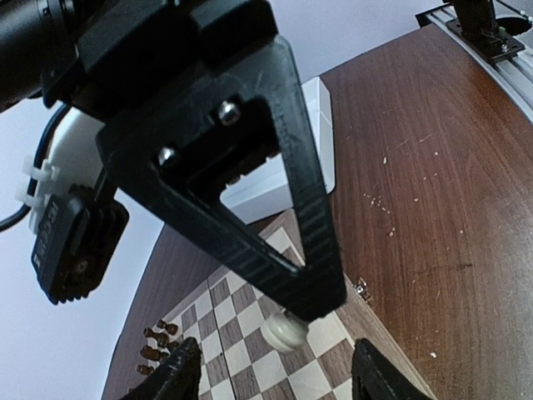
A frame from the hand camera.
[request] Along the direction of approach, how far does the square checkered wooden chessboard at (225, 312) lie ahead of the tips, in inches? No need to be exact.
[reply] 6 in.
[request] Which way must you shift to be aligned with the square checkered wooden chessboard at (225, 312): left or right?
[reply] Left.
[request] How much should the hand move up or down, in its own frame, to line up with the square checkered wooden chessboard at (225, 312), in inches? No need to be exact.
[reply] 5 in down.
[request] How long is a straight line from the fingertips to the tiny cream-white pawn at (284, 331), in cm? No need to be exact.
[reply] 2 cm.
